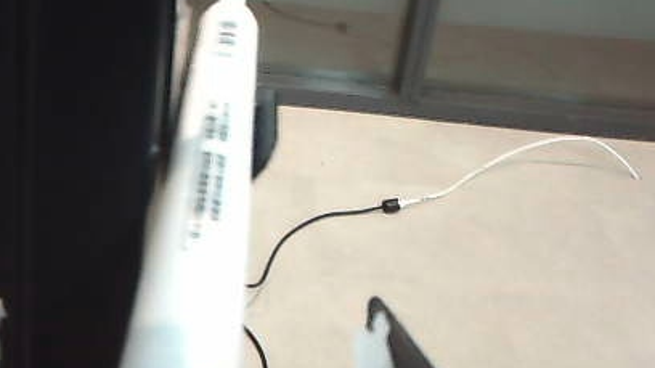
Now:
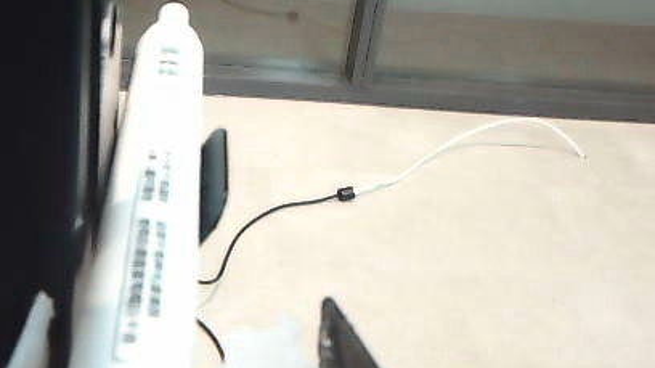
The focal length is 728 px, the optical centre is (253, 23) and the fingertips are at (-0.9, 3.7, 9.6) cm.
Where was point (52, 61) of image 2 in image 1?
[137, 9]
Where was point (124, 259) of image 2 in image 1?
[190, 179]
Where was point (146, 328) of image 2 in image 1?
[209, 229]
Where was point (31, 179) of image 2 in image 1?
[115, 106]
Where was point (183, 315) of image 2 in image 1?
[237, 226]
